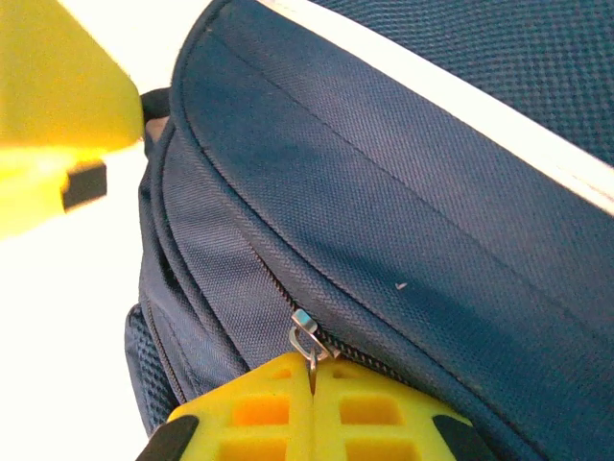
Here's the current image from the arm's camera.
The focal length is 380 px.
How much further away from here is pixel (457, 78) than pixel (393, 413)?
25 mm
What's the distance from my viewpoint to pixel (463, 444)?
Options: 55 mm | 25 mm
55 mm
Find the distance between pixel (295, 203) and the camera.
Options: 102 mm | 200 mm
102 mm
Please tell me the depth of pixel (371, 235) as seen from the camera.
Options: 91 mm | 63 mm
91 mm
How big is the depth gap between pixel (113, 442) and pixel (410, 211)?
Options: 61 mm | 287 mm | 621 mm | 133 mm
133 mm
